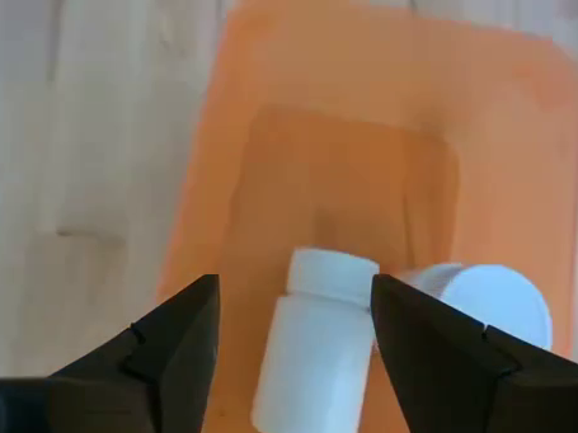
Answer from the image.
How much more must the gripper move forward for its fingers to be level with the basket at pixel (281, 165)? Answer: roughly 107 mm
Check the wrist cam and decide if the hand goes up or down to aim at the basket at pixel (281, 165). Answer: up
